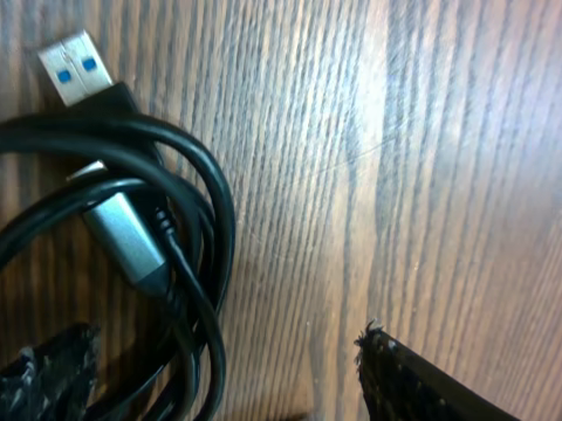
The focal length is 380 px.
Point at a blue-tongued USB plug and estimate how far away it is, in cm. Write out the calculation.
Location: (76, 70)
Edge pixels: (52, 80), (100, 56)
Size in the image = sqrt((100 - 52)^2 + (80 - 56)^2) = 54 px
Real size: about 1.2 cm
Depth = focal length * real size / size in the image = 380 * 1.2 / 54 = 8.4 cm
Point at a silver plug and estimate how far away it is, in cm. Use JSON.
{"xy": [129, 243], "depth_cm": 8.5}
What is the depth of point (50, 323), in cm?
10.4
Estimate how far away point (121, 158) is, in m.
0.077
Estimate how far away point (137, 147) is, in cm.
8.7
